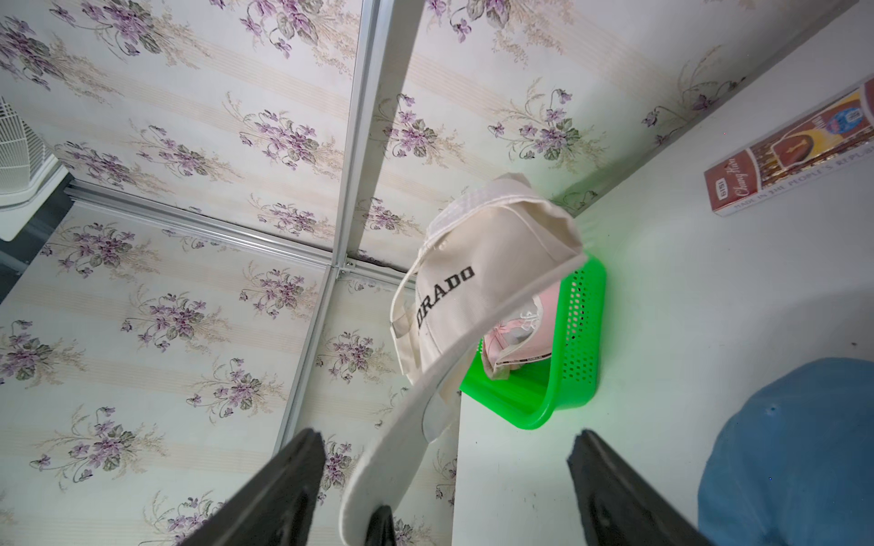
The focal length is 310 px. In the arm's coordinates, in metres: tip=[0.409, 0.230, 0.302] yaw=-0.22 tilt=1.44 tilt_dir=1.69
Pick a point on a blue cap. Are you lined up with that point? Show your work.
Blue cap: at (787, 482)
Going straight down, the gripper lands at: (804, 494)
Error right in the image ≈ -0.004 m
Error up in the image ≈ 0.006 m
Image right, in the arm's axes = (cos(yaw), sin(yaw)) = (cos(-0.22), sin(-0.22)) = (0.976, -0.218)
Image up, in the arm's axes = (-sin(yaw), cos(yaw)) = (0.218, 0.976)
Move = error right × image right + error up × image up = -0.004 × (0.976, -0.218) + 0.006 × (0.218, 0.976) = (-0.003, 0.007) m
Goal = tip + move = (0.409, 0.230) + (-0.003, 0.007) = (0.406, 0.237) m
Length of the move = √((-0.003)² + 0.007²) = 0.008 m
Lined up (within 0.02 m)? 0.008 < 0.02, so yes
